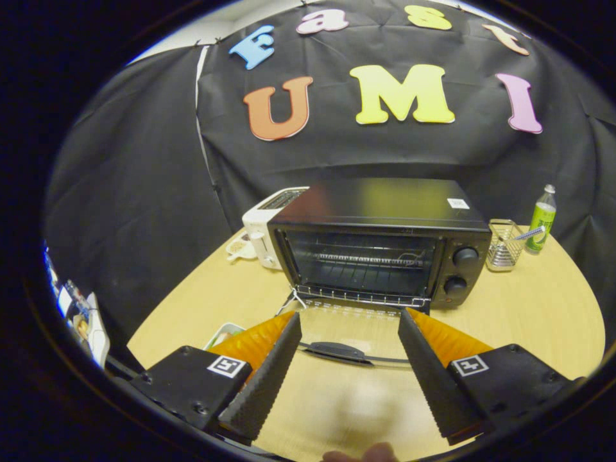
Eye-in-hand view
The lowered door near [347, 333] lies at a distance from point [328, 375] of about 3.6 in.
The actual distance between point [486, 224] and point [225, 135] is close to 39.3 in.
The depth of point [225, 135] exceeds that of the lowered door near [347, 333] by 20.3 in.
